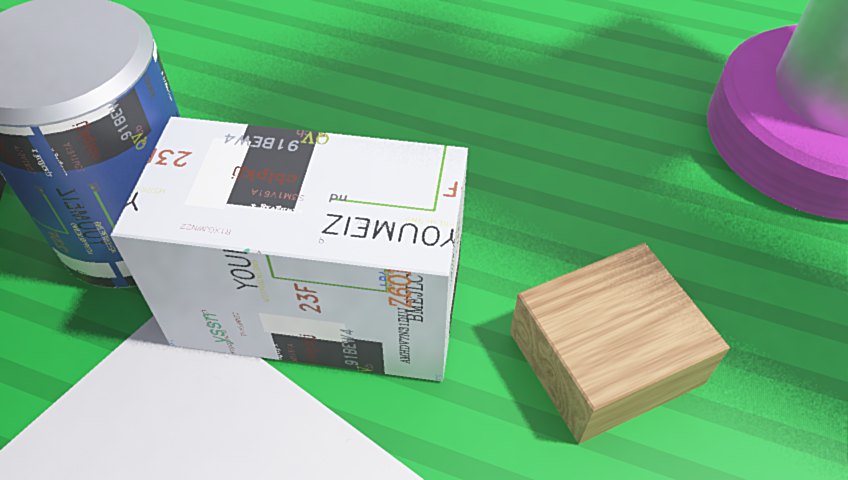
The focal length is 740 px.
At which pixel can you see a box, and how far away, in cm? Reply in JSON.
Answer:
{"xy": [299, 245], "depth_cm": 25.5}

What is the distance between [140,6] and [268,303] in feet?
0.939

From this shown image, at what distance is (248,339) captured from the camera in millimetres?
306

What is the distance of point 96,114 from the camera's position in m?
0.263

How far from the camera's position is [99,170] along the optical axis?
28.0 centimetres

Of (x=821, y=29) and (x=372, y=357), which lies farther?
(x=821, y=29)

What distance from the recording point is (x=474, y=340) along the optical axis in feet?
1.068

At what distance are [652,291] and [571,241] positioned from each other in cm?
6.4

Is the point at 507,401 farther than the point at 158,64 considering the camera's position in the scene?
Yes

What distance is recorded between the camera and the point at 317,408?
11.98 inches

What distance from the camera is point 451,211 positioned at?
265mm

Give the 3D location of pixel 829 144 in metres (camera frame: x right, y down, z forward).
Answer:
(0.193, -0.045, 0.351)

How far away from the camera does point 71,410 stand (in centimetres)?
30.3

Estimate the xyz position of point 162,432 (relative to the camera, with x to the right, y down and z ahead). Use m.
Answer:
(-0.105, 0.078, 0.298)

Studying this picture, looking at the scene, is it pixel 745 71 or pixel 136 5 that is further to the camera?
pixel 136 5

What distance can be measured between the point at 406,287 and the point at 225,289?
0.071 m

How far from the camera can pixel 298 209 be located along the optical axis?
0.265 m

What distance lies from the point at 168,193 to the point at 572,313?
0.162 m

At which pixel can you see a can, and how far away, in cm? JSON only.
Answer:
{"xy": [79, 123], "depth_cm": 26.1}
